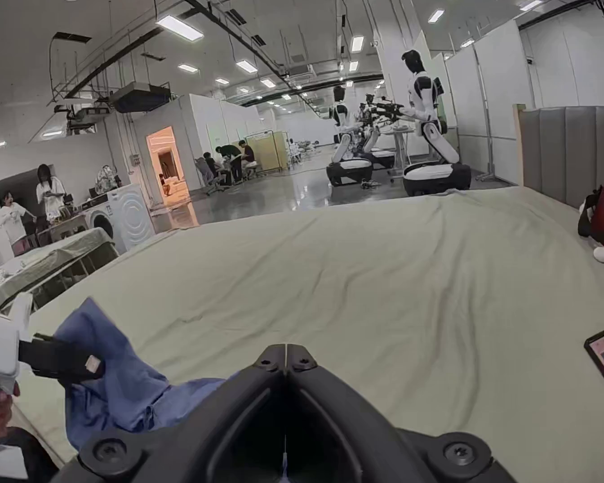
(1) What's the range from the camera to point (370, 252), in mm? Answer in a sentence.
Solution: The range from the camera to point (370, 252) is 628 millimeters.
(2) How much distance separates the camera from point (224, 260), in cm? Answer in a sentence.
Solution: Point (224, 260) is at a depth of 75.8 centimeters.
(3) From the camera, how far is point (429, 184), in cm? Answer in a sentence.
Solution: From the viewpoint of this photo, point (429, 184) is 223.7 centimeters away.
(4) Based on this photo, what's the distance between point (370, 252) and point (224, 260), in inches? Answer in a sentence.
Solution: Point (370, 252) and point (224, 260) are 17.1 inches apart.
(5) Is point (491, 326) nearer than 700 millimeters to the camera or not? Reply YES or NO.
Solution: YES
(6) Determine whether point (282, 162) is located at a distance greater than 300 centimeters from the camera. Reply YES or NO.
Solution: YES
